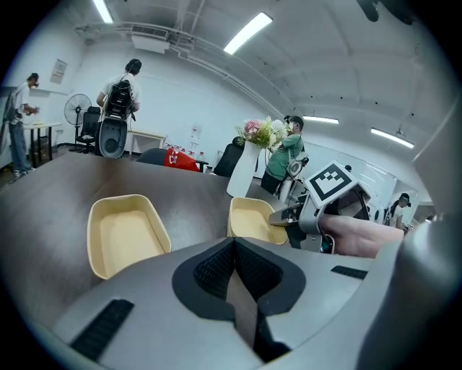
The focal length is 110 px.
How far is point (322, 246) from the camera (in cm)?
11.0
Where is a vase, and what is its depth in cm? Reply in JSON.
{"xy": [244, 170], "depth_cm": 42.9}
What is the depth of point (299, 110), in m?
3.460
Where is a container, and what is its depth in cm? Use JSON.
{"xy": [249, 214], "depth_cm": 30.1}
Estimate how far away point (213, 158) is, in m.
3.280
